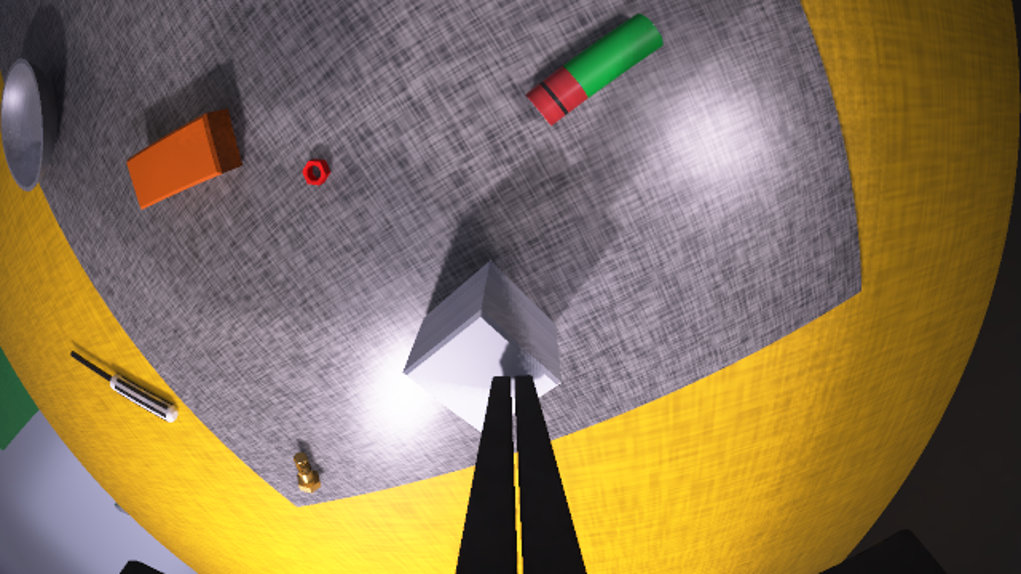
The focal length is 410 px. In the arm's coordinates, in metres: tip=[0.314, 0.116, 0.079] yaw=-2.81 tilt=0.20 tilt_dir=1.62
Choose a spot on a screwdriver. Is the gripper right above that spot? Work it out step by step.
Screwdriver: at (134, 393)
Spot straight below the gripper: (513, 380)
Error right in the image ≈ -0.301 m
Error up in the image ≈ -0.071 m
Image right, in the arm's axes = (cos(yaw), sin(yaw)) = (cos(-2.81), sin(-2.81)) = (-0.946, -0.326)
Image up, in the arm's axes = (-sin(yaw), cos(yaw)) = (0.326, -0.946)
Move = error right * image right + error up * image up = -0.301 * (-0.946, -0.326) + (-0.071) * (0.326, -0.946) = (0.262, 0.165) m
New position = tip + move = (0.314, 0.116) + (0.262, 0.165) = (0.576, 0.281) m
Length of the move = sqrt(0.262^2 + 0.165^2) = 0.310 m
Lined up (within 0.02 m)? 0.310 >= 0.02, so no
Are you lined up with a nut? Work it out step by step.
Nut: at (311, 176)
Spot straight below the gripper: (513, 380)
Error right in the image ≈ -0.081 m
Error up in the image ≈ 0.069 m
Image right, in the arm's axes = (cos(yaw), sin(yaw)) = (cos(-2.81), sin(-2.81)) = (-0.946, -0.326)
Image up, in the arm's axes = (-sin(yaw), cos(yaw)) = (0.326, -0.946)
Move = error right * image right + error up * image up = -0.081 * (-0.946, -0.326) + 0.069 * (0.326, -0.946) = (0.099, -0.039) m
New position = tip + move = (0.314, 0.116) + (0.099, -0.039) = (0.413, 0.077) m
Length of the move = sqrt(0.099^2 + (-0.039)^2) = 0.106 m
Lined up (within 0.02 m)? 0.106 >= 0.02, so no
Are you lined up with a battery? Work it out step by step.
Battery: at (595, 67)
Spot straight below the gripper: (513, 380)
Error right in the image ≈ 0.029 m
Error up in the image ≈ 0.103 m
Image right, in the arm's axes = (cos(yaw), sin(yaw)) = (cos(-2.81), sin(-2.81)) = (-0.946, -0.326)
Image up, in the arm's axes = (-sin(yaw), cos(yaw)) = (0.326, -0.946)
Move = error right * image right + error up * image up = 0.029 * (-0.946, -0.326) + 0.103 * (0.326, -0.946) = (0.006, -0.107) m
New position = tip + move = (0.314, 0.116) + (0.006, -0.107) = (0.320, 0.009) m
Length of the move = sqrt(0.006^2 + (-0.107)^2) = 0.107 m
Lined up (within 0.02 m)? 0.107 >= 0.02, so no
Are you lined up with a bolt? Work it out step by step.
Bolt: at (307, 475)
Spot straight below the gripper: (513, 380)
Error right in the image ≈ -0.141 m
Error up in the image ≈ -0.118 m
Image right, in the arm's axes = (cos(yaw), sin(yaw)) = (cos(-2.81), sin(-2.81)) = (-0.946, -0.326)
Image up, in the arm's axes = (-sin(yaw), cos(yaw)) = (0.326, -0.946)
Move = error right * image right + error up * image up = -0.141 * (-0.946, -0.326) + (-0.118) * (0.326, -0.946) = (0.095, 0.158) m
New position = tip + move = (0.314, 0.116) + (0.095, 0.158) = (0.409, 0.274) m
Length of the move = sqrt(0.095^2 + 0.158^2) = 0.184 m
Lined up (within 0.02 m)? 0.184 >= 0.02, so no
